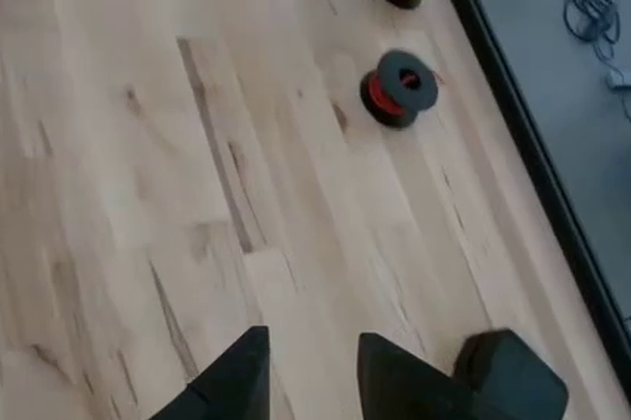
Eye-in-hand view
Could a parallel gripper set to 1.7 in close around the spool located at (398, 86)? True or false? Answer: False
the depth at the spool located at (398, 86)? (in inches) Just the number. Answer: 17.3
